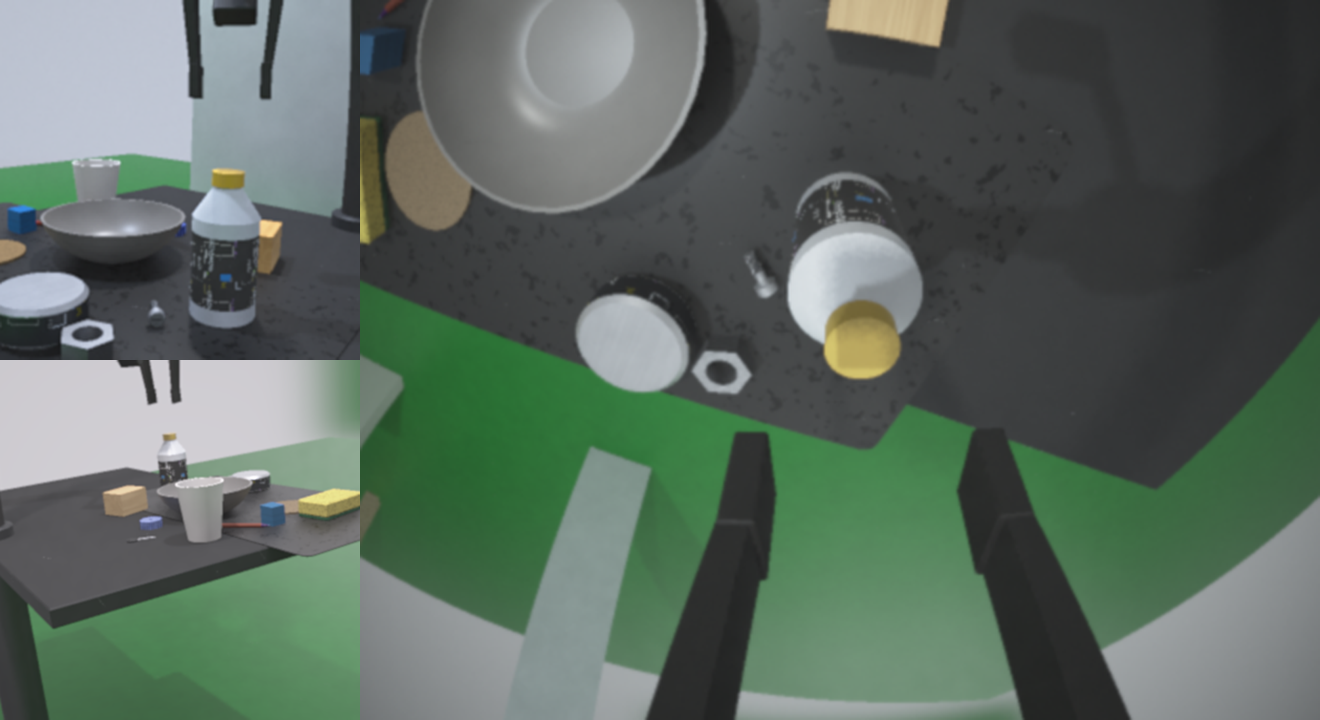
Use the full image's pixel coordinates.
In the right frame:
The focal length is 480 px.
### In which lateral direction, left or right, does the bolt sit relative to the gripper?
left

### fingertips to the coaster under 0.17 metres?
No

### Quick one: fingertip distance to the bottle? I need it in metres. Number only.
0.092

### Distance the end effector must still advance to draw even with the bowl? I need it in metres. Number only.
0.187

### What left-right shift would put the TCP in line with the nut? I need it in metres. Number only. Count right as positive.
-0.095

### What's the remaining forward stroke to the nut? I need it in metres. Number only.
0.200

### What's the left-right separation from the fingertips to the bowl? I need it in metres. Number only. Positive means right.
-0.171

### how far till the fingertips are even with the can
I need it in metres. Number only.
0.169

